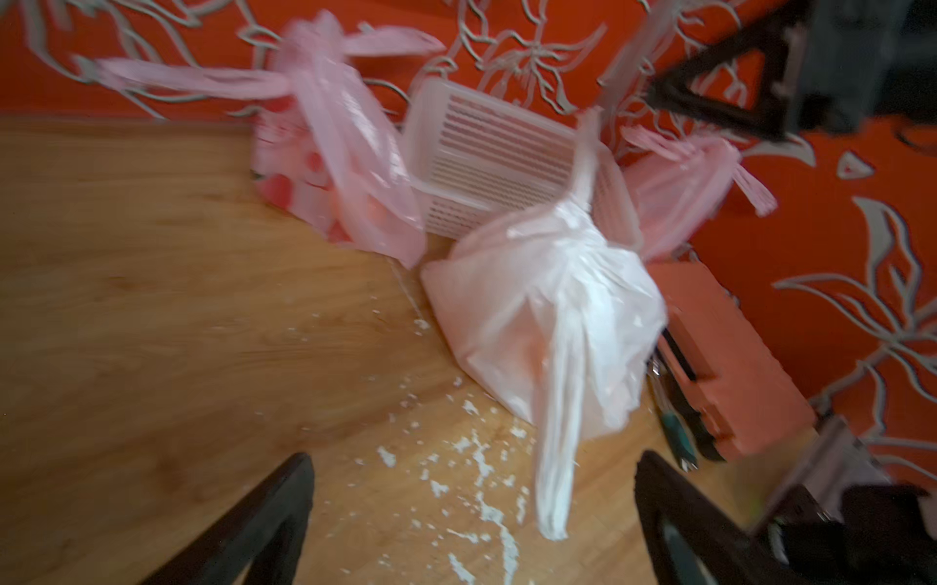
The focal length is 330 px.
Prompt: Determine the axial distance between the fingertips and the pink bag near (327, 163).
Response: Around 26.9 cm.

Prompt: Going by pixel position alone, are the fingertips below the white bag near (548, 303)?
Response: Yes.

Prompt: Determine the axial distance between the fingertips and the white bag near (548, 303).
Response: Around 16.5 cm.

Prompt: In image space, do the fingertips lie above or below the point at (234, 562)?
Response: Above.

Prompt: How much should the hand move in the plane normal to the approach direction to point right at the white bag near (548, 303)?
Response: Right: 5.9 cm, down: 4.4 cm.

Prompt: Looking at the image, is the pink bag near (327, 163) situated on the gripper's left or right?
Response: Left.

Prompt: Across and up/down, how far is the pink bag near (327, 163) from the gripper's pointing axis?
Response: Left: 14.2 cm, up: 4.1 cm.

